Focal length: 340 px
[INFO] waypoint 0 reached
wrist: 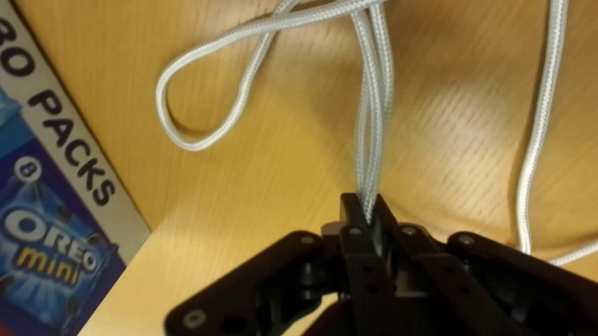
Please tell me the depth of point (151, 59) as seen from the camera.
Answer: around 208 millimeters
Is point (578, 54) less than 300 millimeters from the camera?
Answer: yes
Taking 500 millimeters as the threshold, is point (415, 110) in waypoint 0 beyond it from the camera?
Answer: no
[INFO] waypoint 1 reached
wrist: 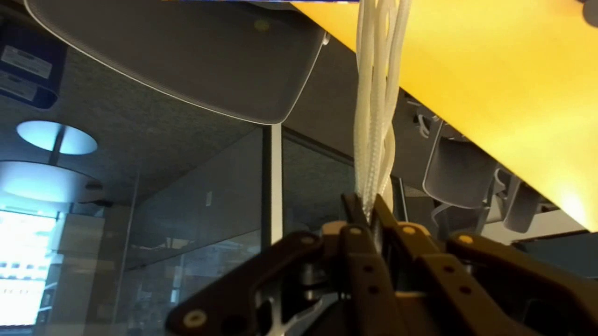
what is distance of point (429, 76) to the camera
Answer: around 893 millimeters
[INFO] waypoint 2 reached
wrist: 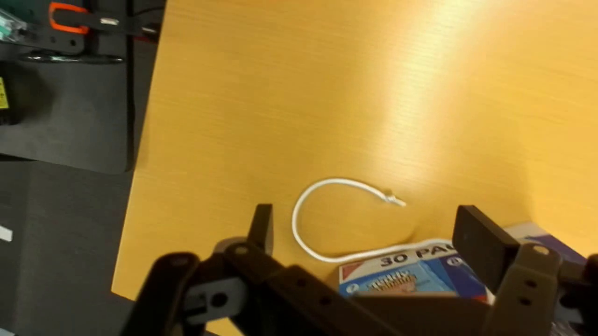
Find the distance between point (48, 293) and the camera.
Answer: around 1841 millimeters
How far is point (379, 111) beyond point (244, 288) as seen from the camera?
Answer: around 287 millimeters
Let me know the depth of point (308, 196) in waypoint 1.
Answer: around 4458 millimeters
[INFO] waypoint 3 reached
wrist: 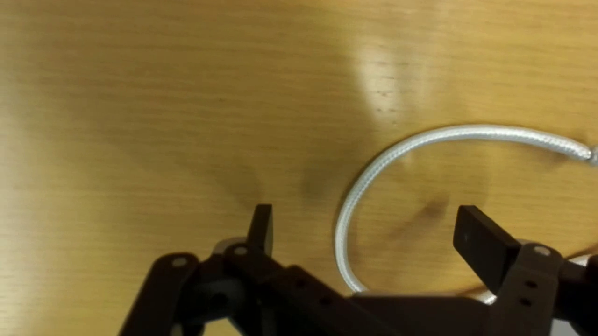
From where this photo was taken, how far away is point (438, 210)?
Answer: around 176 millimeters
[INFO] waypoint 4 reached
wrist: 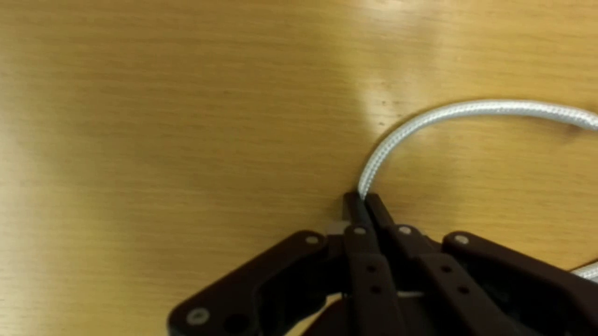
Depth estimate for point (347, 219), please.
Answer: around 154 millimeters
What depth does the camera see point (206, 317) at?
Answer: around 85 millimeters
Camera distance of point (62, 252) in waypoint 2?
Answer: around 1752 millimeters
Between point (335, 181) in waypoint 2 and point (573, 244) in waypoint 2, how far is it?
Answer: around 288 millimeters
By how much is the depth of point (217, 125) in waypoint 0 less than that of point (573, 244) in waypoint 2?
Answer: 177 millimeters
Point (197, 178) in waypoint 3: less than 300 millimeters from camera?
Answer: yes
